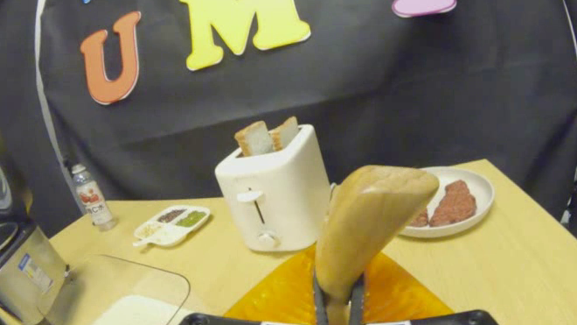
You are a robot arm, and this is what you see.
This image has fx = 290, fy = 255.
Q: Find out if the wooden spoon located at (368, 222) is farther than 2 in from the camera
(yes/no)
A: Yes
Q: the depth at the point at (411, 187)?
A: 3.2 in
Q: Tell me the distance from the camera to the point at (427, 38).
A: 21.2 in
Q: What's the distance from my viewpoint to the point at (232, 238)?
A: 19.2 in
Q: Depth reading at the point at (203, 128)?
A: 29.2 in
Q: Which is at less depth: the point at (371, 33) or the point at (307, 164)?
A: The point at (307, 164)
